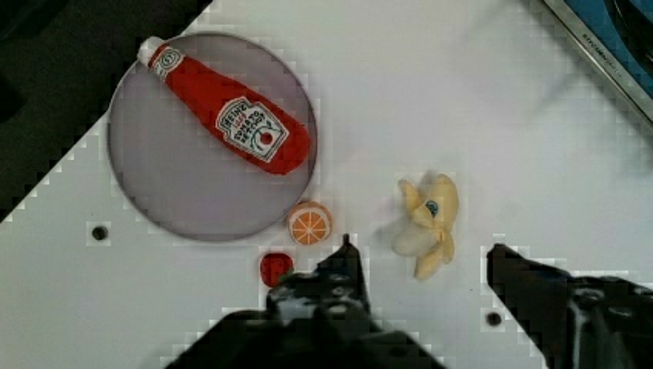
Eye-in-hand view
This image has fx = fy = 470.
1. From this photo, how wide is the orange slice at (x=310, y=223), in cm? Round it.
5 centimeters
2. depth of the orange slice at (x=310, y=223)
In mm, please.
544 millimeters
